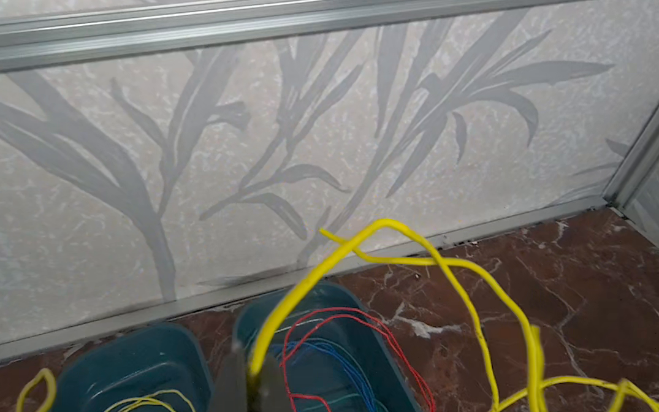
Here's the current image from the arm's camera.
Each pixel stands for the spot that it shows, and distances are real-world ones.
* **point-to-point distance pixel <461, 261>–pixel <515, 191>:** 19.6 cm.
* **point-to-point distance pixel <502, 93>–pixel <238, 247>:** 41.6 cm.
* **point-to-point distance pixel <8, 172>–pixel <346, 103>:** 38.0 cm.
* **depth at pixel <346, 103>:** 50.1 cm.
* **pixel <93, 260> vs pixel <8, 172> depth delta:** 12.3 cm.
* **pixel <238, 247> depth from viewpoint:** 58.7 cm.
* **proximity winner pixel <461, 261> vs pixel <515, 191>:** Pixel <461, 261>.
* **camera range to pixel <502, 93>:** 60.4 cm.
